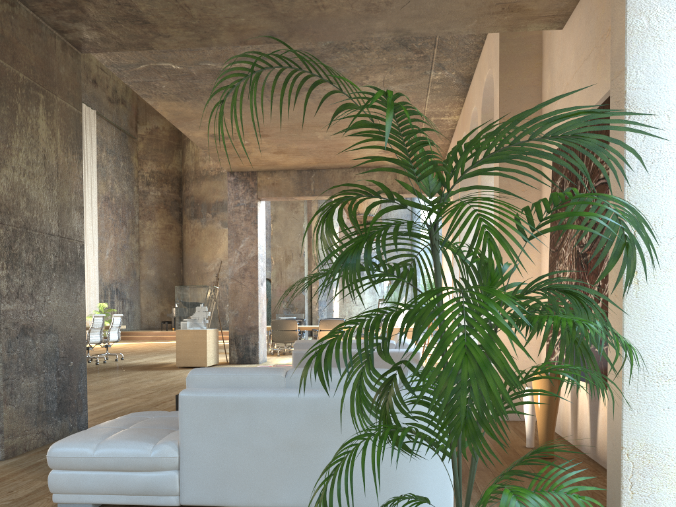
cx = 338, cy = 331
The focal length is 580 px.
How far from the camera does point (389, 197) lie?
6.53 feet

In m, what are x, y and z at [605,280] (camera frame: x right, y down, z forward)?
(1.61, -0.31, 3.50)

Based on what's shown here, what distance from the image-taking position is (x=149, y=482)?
290 cm

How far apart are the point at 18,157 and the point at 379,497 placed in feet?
11.5

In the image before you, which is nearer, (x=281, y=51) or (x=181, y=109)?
(x=281, y=51)

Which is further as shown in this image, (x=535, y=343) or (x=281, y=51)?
(x=281, y=51)

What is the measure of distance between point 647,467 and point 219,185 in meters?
24.7

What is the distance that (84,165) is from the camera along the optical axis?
2098 cm

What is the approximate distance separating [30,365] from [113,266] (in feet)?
67.6

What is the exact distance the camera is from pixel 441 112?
8232 mm

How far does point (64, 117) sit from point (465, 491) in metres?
4.24

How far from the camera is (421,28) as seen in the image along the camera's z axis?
4.59 m

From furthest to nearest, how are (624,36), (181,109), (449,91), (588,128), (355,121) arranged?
(355,121) > (181,109) > (449,91) > (624,36) > (588,128)

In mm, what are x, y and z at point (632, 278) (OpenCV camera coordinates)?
(946, -171, 1867)

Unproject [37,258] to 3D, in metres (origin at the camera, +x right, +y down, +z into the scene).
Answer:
(-2.27, -0.56, 4.39)

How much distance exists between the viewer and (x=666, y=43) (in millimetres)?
2414

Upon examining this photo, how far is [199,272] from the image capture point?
25782 millimetres

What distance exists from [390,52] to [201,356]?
21.3 feet

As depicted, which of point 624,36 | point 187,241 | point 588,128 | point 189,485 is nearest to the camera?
point 588,128

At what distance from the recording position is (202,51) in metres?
6.29

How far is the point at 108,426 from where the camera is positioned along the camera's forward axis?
130 inches

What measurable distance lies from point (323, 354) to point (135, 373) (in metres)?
5.13

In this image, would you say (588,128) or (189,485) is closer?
(588,128)
